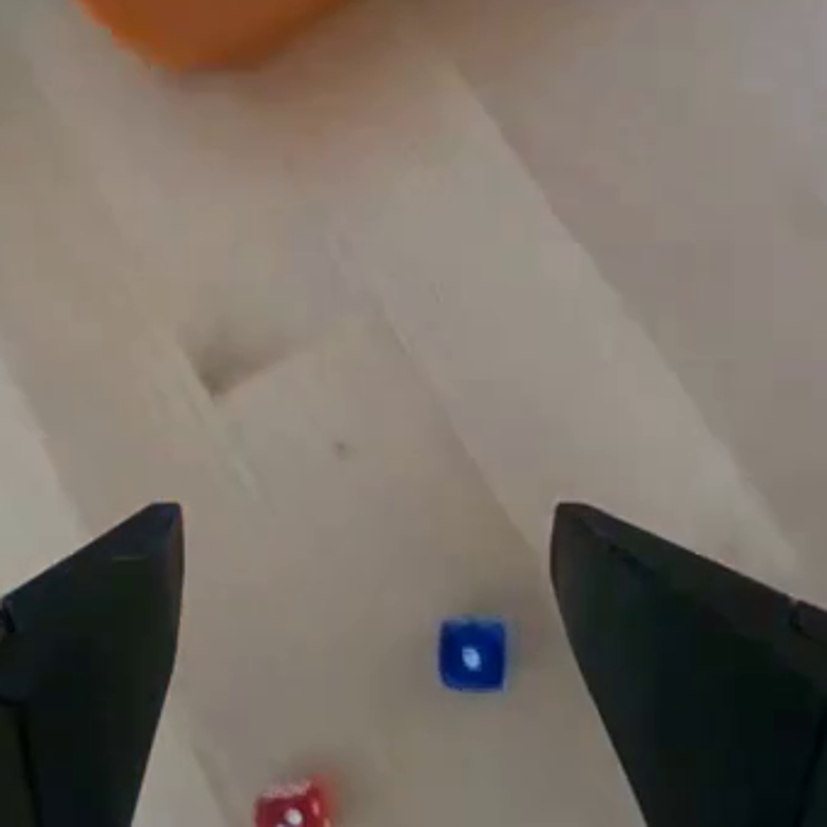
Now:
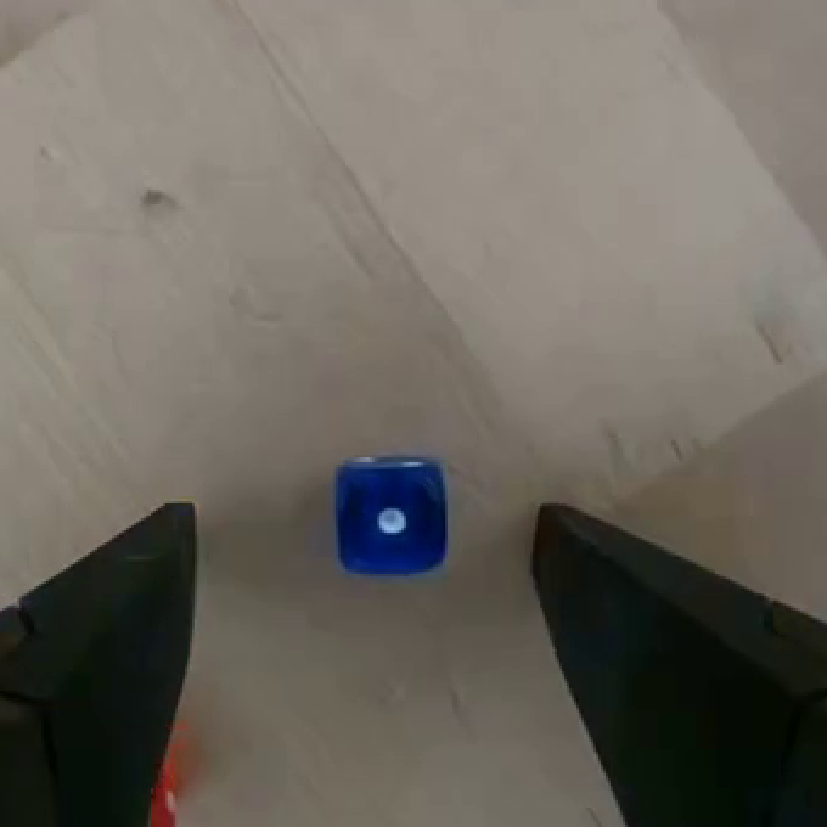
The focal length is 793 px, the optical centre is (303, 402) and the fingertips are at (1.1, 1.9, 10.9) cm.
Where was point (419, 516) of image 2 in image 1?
[488, 654]
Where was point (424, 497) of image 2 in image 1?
[492, 641]
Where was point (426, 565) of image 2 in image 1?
[493, 683]
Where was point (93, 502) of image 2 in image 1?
[275, 639]
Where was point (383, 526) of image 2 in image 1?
[465, 659]
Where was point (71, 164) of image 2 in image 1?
[294, 425]
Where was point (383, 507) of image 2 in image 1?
[464, 646]
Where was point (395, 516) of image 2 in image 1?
[471, 653]
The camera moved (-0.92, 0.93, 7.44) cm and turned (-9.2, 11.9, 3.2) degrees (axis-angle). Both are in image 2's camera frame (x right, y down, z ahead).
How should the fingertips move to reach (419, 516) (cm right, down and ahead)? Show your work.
In image 1: (488, 654)
Lens distortion: small
Corrected for the turn = (488, 654) rotated by (9.2, -11.9, -3.2) degrees = (326, 509)
Disparity in x = 326 - 419 = -93 px
Pixels from centre = 326 - 303 = 23 px
Depth = (focal length * move right - pixels from centre * move ahead) / disparity = (793 * (-0.92) - 23 * 7.44) / (-93) = (-729.56 - 171.12) / (-93) = -900.68 / (-93) = 9.7 cm
Right of the camera = (x - centre x) * depth / focal length = (419 - 303) * 9.7 / 793 = 1.4 cm
Down from the camera = (y - centre y) * depth / focal length = (516 - 402) * 9.7 / 793 = 1.4 cm
From the fingertips = (right, down, depth) - fingertips = (1.4, 1.4, 9.7) - (1.1, 1.9, 10.9) = (0.3, -0.5, -1.2) cm
Is that point where the fingertips would close? yes
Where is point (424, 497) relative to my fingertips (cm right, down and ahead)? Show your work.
In image 1: (492, 641)
Lens distortion: small
Corrected for the turn = (492, 641) rotated by (9.2, -11.9, -3.2) degrees = (329, 497)
Disparity in x = 329 - 424 = -95 px
Pixels from centre = 329 - 303 = 26 px
Depth = (focal length * move right - pixels from centre * move ahead) / disparity = (793 * (-0.92) - 26 * 7.44) / (-95) = (-729.56 - 193.44) / (-95) = -923 / (-95) = 9.7 cm
Right of the camera = (x - centre x) * depth / focal length = (424 - 303) * 9.7 / 793 = 1.5 cm
Down from the camera = (y - centre y) * depth / focal length = (497 - 402) * 9.7 / 793 = 1.2 cm
From the fingertips = (right, down, depth) - fingertips = (1.5, 1.2, 9.7) - (1.1, 1.9, 10.9) = (0.4, -0.7, -1.2) cm
Is that point where the fingertips would close? maybe
